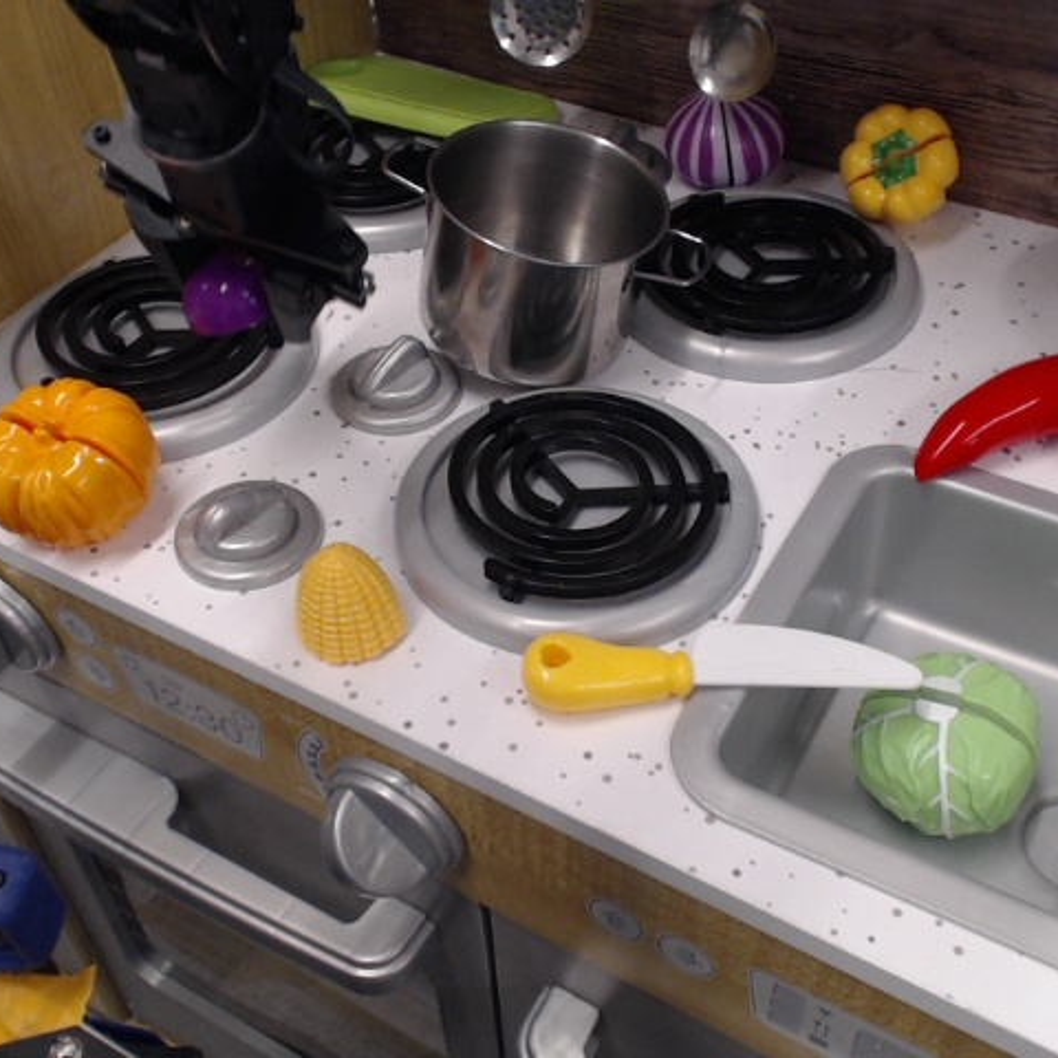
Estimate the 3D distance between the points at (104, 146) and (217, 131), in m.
0.07
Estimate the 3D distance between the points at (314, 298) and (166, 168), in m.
0.07
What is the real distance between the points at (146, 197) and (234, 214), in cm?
4.7
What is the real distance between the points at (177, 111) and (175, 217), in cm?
8.5
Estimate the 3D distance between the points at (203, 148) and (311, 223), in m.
0.05
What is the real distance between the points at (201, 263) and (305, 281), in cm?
7.3
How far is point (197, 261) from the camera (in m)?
0.49
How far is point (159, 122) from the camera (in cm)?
38.5
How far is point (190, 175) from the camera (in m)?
0.41
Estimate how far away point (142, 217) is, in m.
0.45
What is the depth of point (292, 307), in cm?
45.2
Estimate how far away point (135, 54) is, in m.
0.36
